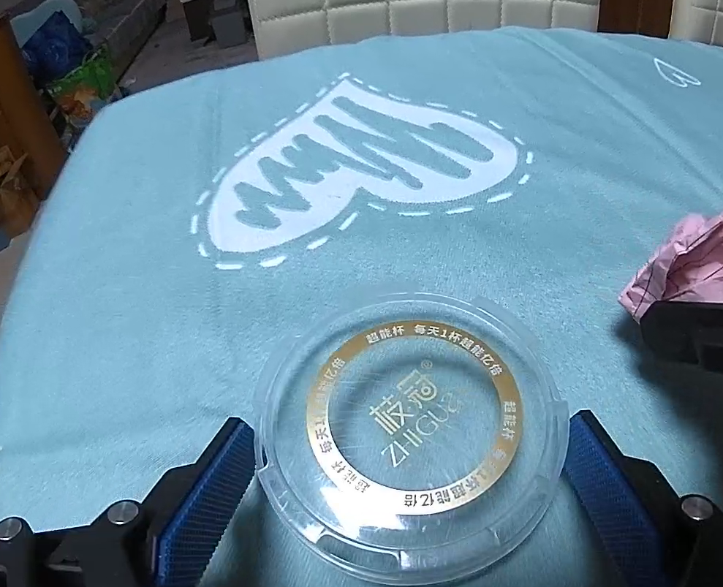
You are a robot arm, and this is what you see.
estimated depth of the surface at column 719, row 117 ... 0.235 meters
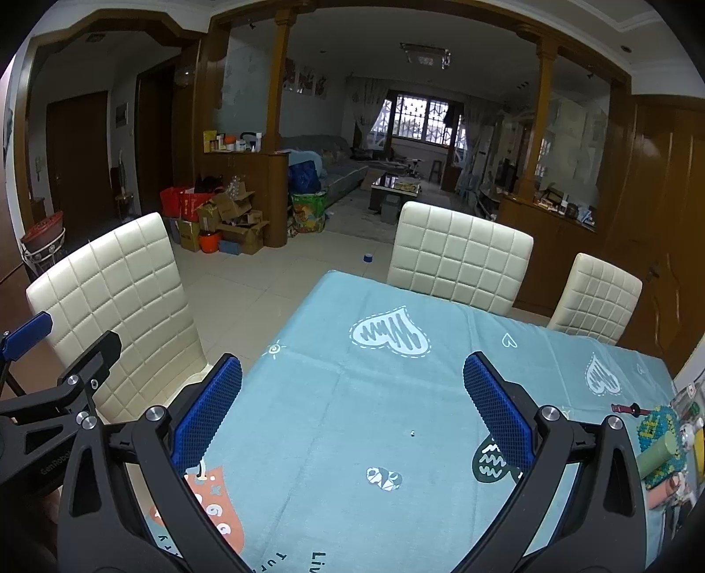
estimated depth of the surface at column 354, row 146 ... 5.378 meters
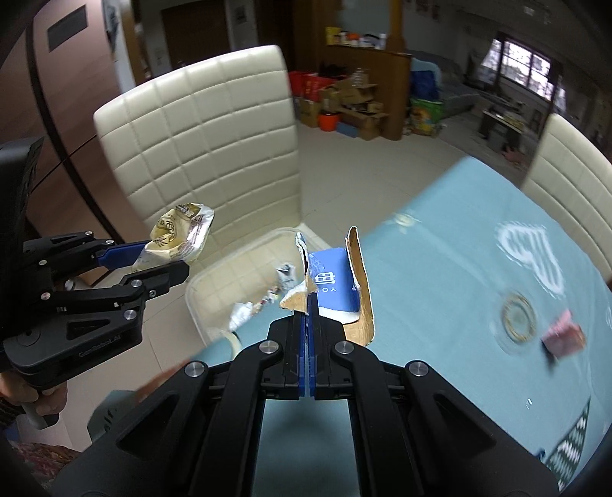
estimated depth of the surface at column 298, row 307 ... 0.116 meters
